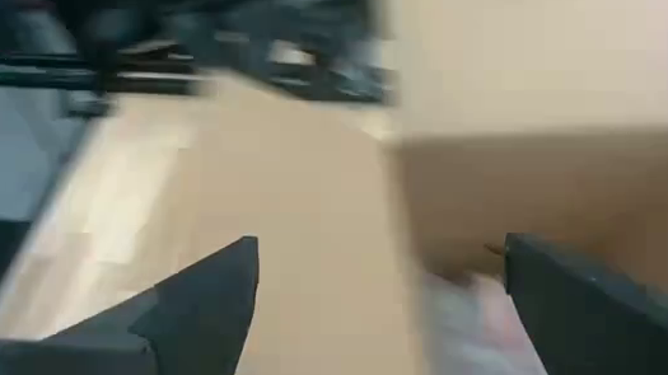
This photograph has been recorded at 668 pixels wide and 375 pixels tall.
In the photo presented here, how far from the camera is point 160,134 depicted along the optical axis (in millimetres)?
645

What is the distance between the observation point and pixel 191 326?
0.224 feet

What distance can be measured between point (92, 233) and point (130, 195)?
6.9cm

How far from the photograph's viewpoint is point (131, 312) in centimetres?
6.5

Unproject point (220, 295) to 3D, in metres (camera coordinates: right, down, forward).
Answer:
(-0.022, 0.021, 0.079)

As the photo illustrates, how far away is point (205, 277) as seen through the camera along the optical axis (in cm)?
7.8

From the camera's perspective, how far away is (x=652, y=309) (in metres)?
0.064

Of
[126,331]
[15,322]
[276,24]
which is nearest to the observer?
[126,331]

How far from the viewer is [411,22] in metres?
0.274

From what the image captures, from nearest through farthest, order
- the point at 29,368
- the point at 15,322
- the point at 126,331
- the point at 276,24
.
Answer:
1. the point at 29,368
2. the point at 126,331
3. the point at 276,24
4. the point at 15,322

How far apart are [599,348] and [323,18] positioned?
254 mm

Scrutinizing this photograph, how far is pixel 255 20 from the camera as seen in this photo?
10.95 inches

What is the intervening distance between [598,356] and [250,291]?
71 millimetres

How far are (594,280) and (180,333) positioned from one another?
2.90 inches

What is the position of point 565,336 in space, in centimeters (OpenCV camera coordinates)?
(4.6, 3.0, 8.1)

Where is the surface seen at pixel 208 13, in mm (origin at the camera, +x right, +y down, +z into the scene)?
(-87, -121, 284)

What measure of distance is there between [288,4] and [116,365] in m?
0.263

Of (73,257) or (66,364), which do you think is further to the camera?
(73,257)

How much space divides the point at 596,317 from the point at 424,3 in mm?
255

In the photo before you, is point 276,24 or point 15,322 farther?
point 15,322

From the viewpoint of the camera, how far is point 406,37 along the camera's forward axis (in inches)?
10.67

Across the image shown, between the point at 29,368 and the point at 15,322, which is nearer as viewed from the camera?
the point at 29,368

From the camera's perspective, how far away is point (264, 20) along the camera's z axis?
27.7cm
